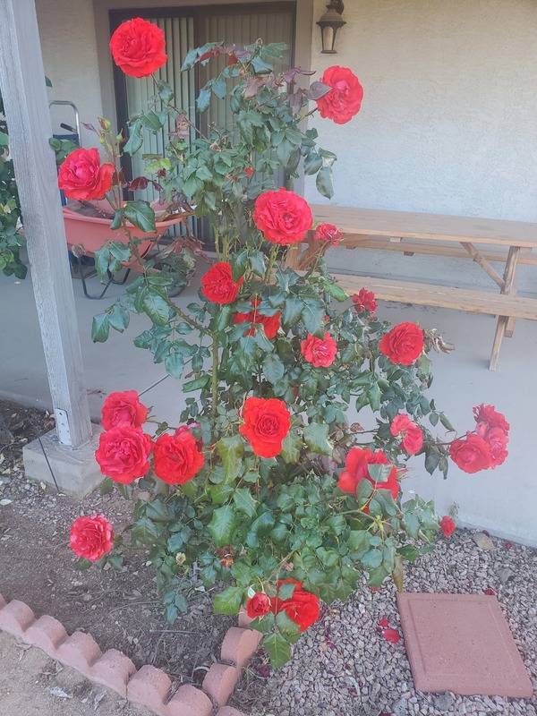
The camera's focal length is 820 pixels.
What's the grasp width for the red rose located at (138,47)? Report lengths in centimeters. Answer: 11.6
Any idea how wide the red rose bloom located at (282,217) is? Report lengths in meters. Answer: 0.117
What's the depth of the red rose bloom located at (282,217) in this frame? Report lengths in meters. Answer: 1.607
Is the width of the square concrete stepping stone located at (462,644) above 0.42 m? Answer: No
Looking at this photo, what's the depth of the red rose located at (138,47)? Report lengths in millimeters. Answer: 1612
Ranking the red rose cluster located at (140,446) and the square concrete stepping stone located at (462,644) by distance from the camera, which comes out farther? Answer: square concrete stepping stone
